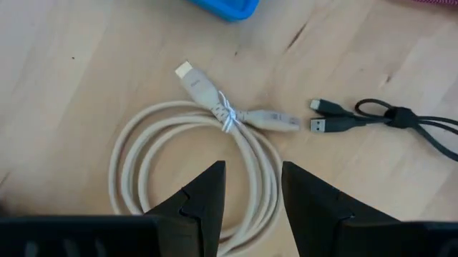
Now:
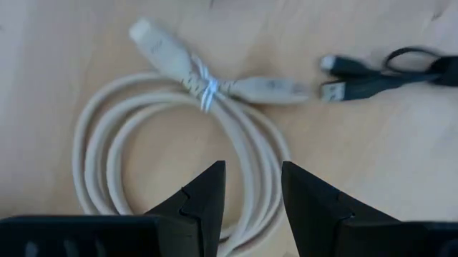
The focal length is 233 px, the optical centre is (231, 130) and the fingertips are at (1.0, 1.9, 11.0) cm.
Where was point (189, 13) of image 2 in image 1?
[219, 59]
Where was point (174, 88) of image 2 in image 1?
[203, 113]
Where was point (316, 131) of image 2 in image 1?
[305, 154]
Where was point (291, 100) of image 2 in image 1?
[288, 129]
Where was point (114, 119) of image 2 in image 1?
[150, 134]
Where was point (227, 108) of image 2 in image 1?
[242, 131]
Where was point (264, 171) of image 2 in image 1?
[265, 180]
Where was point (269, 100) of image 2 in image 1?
[272, 127]
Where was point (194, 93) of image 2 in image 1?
[219, 118]
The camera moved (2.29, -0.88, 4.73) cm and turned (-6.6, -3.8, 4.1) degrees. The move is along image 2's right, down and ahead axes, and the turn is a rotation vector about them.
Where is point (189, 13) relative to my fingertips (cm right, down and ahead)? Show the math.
In image 1: (219, 59)
Lens distortion: small
With the camera's turn undone = (219, 59) rotated by (6.6, 3.8, -4.1) degrees = (228, 29)
Parallax in x = 228 - 189 = 39 px
Pixels from centre = 228 - 231 = -3 px
Depth = (focal length · move right - pixels from centre · move ahead) / parallax = (233 · 2.29 - (-3) · 4.73) / 39 = (533.57 - (-14.19)) / 39 = 547.76 / 39 = 14.0 cm
Right of the camera = (x - centre x) · depth / focal length = (189 - 231) · 14.0 / 233 = -2.5 cm
Down from the camera = (y - centre y) · depth / focal length = (13 - 130) · 14.0 / 233 = -7.0 cm
Offset = (right, down, depth) - fingertips = (-2.5, -7.0, 14.0) - (1.0, 1.9, 11.0) = (-3.5, -8.9, 3.0) cm
Between the fingers? no
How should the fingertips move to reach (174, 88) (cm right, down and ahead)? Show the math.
In image 1: (203, 113)
Lens distortion: small
With the camera's turn undone = (203, 113) rotated by (6.6, 3.8, -4.1) degrees = (216, 87)
Parallax in x = 216 - 174 = 42 px
Pixels from centre = 216 - 231 = -15 px
Depth = (focal length · move right - pixels from centre · move ahead) / parallax = (233 · 2.29 - (-15) · 4.73) / 42 = (533.57 - (-70.95)) / 42 = 604.52 / 42 = 14.4 cm
Right of the camera = (x - centre x) · depth / focal length = (174 - 231) · 14.4 / 233 = -3.5 cm
Down from the camera = (y - centre y) · depth / focal length = (88 - 130) · 14.4 / 233 = -2.6 cm
Offset = (right, down, depth) - fingertips = (-3.5, -2.6, 14.4) - (1.0, 1.9, 11.0) = (-4.5, -4.5, 3.4) cm
Between the fingers? no
